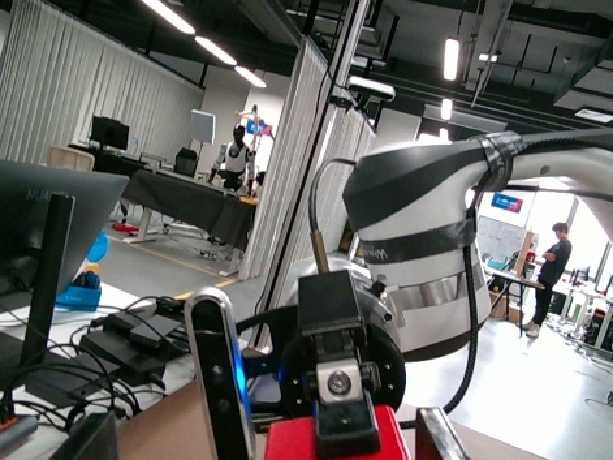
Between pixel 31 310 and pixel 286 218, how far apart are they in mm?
655

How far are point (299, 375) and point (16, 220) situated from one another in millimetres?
771

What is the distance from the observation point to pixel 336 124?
4.834ft

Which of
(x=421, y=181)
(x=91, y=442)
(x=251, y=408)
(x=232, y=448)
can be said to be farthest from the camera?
(x=421, y=181)

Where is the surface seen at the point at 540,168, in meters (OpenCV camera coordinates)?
(0.200, -0.052, 0.431)

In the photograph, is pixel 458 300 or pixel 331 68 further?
pixel 331 68

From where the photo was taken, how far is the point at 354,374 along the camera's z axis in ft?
0.709

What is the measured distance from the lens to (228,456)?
0.875ft

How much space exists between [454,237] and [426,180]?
0.052 meters

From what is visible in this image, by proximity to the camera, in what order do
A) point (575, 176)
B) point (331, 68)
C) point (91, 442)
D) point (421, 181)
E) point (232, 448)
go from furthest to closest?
1. point (331, 68)
2. point (575, 176)
3. point (421, 181)
4. point (232, 448)
5. point (91, 442)

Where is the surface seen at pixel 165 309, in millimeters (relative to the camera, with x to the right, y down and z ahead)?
(-356, 201, 1272)

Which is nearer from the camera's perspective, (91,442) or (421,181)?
(91,442)

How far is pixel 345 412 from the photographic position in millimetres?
197

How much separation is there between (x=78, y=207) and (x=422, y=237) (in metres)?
0.835

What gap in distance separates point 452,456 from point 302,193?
48.51 inches

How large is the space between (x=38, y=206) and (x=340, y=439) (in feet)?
2.891

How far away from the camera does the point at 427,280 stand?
413 millimetres

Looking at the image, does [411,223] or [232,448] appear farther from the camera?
[411,223]

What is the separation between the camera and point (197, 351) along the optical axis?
27.2 cm

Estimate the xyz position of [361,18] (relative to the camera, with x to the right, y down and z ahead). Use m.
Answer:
(0.142, -0.549, 1.307)

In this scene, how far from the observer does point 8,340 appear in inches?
39.52

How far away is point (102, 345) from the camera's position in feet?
3.446

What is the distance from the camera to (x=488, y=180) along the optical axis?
0.426 m
